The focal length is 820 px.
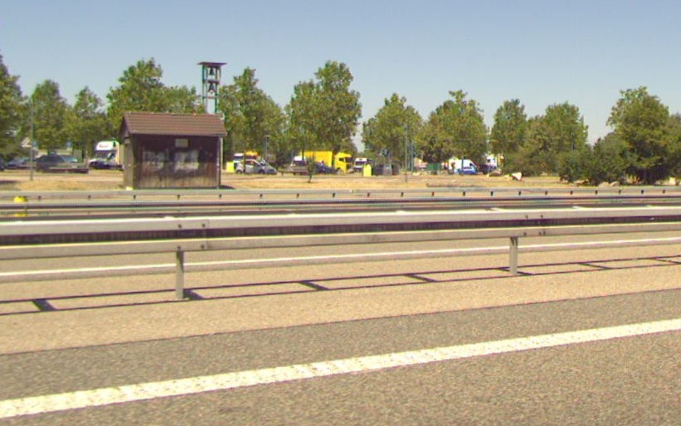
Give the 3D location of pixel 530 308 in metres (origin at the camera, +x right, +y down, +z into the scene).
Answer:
(1.78, 0.85, 7.54)

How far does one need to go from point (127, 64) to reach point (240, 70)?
30.0 feet

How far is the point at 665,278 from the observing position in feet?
30.0

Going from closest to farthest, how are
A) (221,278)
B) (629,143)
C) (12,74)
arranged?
(221,278), (629,143), (12,74)

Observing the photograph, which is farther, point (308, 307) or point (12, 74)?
point (12, 74)

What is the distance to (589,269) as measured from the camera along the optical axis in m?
10.0

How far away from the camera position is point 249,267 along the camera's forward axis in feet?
34.5

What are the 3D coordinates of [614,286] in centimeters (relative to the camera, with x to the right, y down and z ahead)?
(297, 77, 870)

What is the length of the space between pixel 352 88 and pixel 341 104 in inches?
69.6

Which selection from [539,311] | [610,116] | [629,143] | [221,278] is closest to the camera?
[539,311]

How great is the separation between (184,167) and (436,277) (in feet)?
113

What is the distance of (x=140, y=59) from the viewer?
66205mm

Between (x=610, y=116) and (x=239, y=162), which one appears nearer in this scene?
(x=610, y=116)

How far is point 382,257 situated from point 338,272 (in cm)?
153

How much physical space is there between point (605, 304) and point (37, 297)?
17.8ft

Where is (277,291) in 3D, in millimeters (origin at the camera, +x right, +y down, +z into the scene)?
(-611, 748, 8470)

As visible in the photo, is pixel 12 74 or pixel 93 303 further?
pixel 12 74

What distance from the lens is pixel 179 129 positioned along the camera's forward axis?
41856 millimetres

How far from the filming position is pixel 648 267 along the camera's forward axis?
10.1 metres

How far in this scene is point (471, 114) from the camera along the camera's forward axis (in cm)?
7737

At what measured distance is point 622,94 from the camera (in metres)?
69.4

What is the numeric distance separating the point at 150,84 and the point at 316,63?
1543 cm

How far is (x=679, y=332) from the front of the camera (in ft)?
21.5
